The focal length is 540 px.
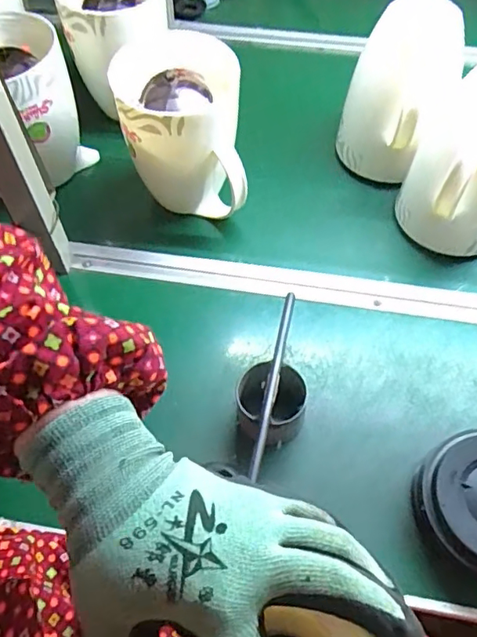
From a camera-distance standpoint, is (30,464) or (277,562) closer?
(277,562)

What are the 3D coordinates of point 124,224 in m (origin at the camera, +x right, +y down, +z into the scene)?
(-0.160, -0.129, 0.759)

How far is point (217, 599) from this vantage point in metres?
0.209

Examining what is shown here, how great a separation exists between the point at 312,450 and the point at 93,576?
37.2 cm

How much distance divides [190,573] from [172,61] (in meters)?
0.562

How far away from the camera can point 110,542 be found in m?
0.229

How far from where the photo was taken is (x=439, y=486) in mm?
508

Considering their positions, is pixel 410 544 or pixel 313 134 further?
pixel 313 134

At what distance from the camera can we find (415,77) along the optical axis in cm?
62.0

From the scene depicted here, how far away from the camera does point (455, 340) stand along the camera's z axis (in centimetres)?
65.1

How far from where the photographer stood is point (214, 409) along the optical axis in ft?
1.986

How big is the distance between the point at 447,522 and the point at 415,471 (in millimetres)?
79

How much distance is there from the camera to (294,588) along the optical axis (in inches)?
8.84

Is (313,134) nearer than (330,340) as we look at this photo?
No

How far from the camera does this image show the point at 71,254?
0.688 meters

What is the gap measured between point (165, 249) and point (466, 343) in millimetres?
395

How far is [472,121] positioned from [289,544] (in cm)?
56.8

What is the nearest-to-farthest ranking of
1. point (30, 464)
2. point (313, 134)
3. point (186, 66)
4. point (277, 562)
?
point (277, 562) → point (30, 464) → point (186, 66) → point (313, 134)

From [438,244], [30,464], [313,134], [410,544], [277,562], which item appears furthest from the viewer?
[313,134]

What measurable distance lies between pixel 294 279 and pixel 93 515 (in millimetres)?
490

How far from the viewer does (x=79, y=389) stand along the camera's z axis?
267mm

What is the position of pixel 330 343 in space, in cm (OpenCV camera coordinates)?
(11.0, 3.2, 64.6)

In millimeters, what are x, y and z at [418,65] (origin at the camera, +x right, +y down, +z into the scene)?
(198, -276, 613)
